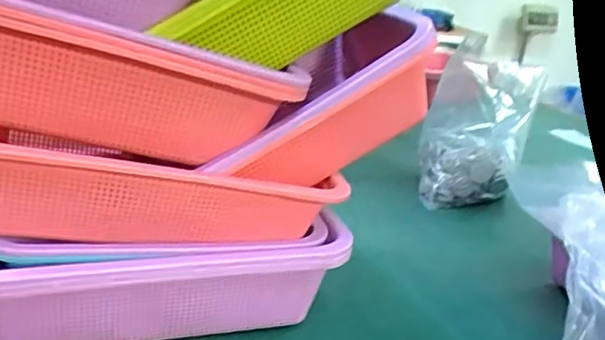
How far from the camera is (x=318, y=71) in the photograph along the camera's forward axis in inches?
25.15

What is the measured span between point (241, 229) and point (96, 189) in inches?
4.62

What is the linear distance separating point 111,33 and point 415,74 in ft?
0.754

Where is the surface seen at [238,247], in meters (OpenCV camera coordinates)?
(-0.048, 0.059, 0.447)

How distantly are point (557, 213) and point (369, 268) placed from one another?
7.91 inches

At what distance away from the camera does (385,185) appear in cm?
90.0

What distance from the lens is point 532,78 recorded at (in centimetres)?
92.2

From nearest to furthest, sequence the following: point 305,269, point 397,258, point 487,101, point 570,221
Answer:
point 305,269, point 570,221, point 397,258, point 487,101

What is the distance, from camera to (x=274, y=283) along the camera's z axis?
0.458 metres

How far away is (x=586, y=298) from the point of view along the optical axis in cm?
45.2

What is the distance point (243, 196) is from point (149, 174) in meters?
0.072

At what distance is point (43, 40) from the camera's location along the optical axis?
34.4cm

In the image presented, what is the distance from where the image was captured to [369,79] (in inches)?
17.39

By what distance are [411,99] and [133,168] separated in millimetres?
228

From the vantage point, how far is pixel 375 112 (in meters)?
0.467

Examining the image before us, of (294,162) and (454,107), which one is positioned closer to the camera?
(294,162)

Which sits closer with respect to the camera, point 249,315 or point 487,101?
point 249,315

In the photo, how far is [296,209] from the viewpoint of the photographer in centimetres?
45.9

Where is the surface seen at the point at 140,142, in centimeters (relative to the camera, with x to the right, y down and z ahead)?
(-11.5, -1.9, 41.8)

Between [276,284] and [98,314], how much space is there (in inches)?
5.21

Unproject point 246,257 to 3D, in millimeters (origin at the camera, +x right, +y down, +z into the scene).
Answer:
(-42, 65, 441)

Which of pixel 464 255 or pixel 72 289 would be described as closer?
pixel 72 289

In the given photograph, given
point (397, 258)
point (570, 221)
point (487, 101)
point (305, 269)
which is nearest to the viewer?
point (305, 269)
